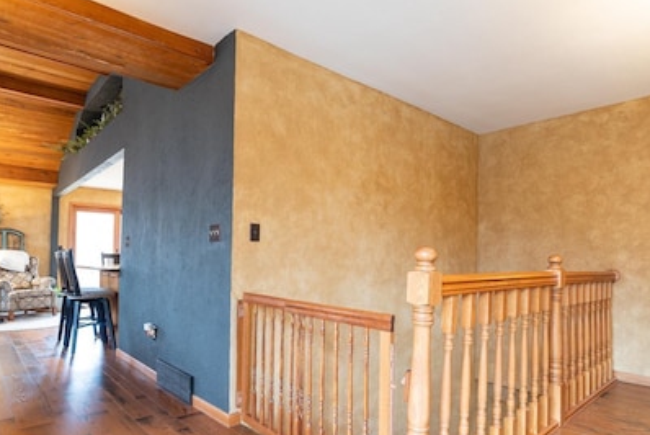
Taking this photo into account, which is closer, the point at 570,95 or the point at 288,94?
the point at 288,94

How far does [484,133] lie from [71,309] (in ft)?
15.7

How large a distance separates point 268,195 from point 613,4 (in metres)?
2.22

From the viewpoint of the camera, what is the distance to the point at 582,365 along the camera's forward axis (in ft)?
9.26

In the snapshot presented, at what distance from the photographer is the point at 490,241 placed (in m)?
4.45

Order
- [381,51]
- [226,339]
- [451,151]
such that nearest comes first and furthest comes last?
[226,339] → [381,51] → [451,151]

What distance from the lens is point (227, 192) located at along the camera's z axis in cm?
257

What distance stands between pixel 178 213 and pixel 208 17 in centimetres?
135

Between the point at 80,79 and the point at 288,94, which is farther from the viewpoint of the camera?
the point at 80,79

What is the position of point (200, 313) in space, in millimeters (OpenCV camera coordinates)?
(-852, 662, 2741)

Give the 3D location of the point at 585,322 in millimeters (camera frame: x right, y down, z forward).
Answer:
(1896, 777, 2914)

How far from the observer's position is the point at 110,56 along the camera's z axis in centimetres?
263

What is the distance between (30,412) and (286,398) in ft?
5.75

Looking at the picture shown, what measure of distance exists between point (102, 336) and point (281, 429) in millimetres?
3307

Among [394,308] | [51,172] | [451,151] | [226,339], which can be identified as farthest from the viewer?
[51,172]

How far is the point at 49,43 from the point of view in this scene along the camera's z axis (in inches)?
95.6

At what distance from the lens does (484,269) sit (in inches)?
175

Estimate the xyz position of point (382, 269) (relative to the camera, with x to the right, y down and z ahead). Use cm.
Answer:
(50, 46, 348)

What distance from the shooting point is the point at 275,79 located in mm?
2818

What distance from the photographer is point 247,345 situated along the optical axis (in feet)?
8.02

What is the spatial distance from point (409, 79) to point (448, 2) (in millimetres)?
998

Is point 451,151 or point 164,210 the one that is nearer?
point 164,210

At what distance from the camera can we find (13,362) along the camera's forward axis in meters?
3.73
